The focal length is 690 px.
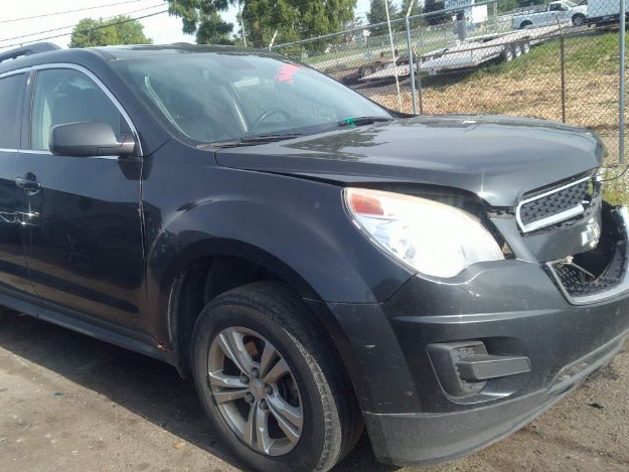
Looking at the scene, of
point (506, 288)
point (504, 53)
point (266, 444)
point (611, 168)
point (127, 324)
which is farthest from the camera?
point (504, 53)

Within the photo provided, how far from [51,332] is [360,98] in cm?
274

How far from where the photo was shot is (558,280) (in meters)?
2.41

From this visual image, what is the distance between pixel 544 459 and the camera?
283cm

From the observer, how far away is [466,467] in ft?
9.31

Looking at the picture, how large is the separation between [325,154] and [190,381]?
1.83 meters

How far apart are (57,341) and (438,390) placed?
3.24 meters

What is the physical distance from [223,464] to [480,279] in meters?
1.46

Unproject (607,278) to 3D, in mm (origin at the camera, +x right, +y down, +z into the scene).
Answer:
(1143, 167, 2760)

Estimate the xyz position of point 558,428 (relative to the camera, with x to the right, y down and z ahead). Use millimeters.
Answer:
(1058, 838, 3040)

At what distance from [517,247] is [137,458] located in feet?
6.30

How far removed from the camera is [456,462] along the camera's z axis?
9.50 ft

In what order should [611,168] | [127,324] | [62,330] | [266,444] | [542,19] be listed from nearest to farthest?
1. [266,444]
2. [127,324]
3. [62,330]
4. [611,168]
5. [542,19]

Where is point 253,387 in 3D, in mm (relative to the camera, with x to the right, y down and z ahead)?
(-248, 614, 2762)

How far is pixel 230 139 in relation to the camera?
3146mm

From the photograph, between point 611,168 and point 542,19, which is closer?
point 611,168

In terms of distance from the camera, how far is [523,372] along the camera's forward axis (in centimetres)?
234

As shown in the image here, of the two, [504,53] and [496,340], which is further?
[504,53]

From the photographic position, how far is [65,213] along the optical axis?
3391mm

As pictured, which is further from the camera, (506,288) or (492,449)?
(492,449)

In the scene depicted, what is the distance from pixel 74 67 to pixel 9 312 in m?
2.40

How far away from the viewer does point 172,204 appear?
2.89 m

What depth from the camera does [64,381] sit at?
13.0ft
